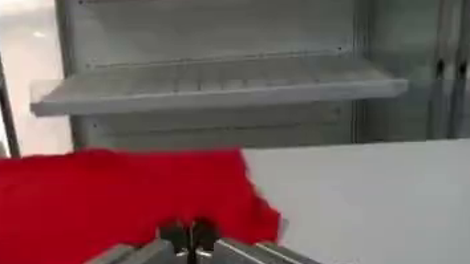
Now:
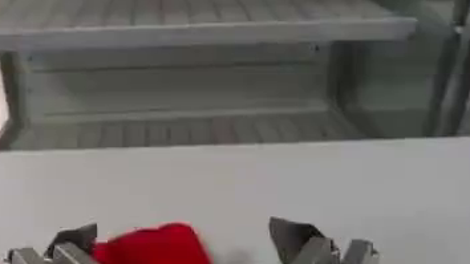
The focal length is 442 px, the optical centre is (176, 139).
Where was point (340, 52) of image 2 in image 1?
[359, 113]
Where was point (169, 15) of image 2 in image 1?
[205, 84]
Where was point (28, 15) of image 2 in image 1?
[97, 88]
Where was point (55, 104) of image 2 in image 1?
hidden
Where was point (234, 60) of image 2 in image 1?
[265, 122]
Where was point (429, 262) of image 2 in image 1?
[320, 193]
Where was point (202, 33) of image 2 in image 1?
[231, 97]
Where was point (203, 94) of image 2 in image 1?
hidden
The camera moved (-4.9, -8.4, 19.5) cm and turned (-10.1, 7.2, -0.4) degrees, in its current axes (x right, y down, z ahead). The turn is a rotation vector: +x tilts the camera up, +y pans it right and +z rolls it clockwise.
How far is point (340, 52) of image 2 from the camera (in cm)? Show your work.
Match in image 1: (359, 113)
Lens distortion: small
Corrected for the turn = (359, 113) rotated by (10.1, -7.2, 0.4) degrees = (301, 37)
Shift in x = 301 - 340 = -39 px
Pixels from centre = 301 - 176 = 125 px
Depth = (focal length × move right - pixels from centre × move ahead) / shift = (442 × (-4.9) - 125 × 19.5) / (-39) = (-2165.8 - 2437.5) / (-39) = -4603.3 / (-39) = 118.0 cm
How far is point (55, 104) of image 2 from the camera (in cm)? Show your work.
Match in image 1: hidden, so can't triangulate
Depth by eye ≈ 126.2 cm
